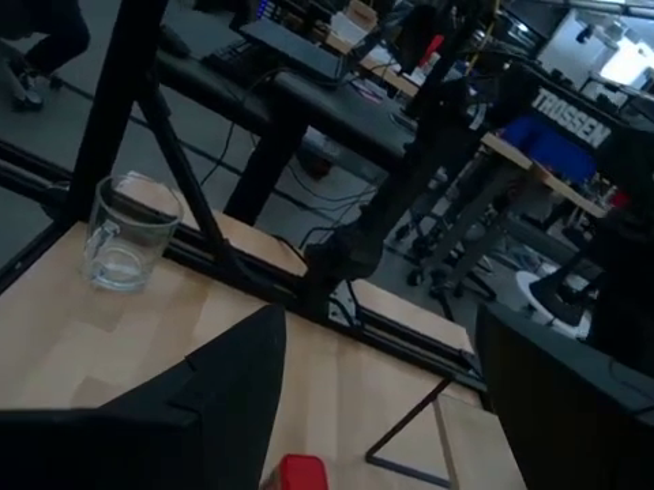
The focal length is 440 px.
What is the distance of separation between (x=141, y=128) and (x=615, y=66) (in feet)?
15.761

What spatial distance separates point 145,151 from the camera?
2400 mm

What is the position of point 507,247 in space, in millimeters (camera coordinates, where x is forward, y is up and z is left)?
(2798, -13, -1156)

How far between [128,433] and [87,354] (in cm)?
51.5

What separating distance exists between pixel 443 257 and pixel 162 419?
112.24 inches

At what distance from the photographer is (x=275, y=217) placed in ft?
8.167

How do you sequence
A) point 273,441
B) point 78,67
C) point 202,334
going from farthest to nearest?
point 78,67 → point 202,334 → point 273,441

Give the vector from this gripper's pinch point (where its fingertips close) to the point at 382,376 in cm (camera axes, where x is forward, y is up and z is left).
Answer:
(59.7, -19.1, -7.5)

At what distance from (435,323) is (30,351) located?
696 mm

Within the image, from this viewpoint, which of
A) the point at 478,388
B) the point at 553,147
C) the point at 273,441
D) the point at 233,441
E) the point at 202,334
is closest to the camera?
the point at 233,441

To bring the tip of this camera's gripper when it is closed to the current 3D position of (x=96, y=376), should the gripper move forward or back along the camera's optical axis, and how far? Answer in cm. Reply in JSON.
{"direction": "forward", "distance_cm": 36.3}

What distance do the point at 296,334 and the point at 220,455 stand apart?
62.7 centimetres

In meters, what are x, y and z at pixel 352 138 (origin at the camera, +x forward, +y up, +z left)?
(0.985, 0.237, -0.057)

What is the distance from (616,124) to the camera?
0.388 m

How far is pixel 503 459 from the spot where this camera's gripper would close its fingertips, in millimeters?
452

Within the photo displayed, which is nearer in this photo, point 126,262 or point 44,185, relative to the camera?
point 126,262

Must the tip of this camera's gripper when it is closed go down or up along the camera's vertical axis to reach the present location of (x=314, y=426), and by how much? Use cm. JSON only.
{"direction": "down", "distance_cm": 21.3}

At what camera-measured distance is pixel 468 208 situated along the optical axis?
8.631 ft

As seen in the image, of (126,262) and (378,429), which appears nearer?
(126,262)

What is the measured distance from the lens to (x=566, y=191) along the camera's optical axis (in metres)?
2.358

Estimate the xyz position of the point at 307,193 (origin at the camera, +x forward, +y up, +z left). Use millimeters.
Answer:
(2950, 338, 128)

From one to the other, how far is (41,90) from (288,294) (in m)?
2.353

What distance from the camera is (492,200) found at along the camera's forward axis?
2578 millimetres

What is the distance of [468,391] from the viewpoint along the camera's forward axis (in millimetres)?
789

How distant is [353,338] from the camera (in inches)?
29.23

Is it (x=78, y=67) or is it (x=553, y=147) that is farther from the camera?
(x=78, y=67)

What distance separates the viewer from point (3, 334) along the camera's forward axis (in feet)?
1.504
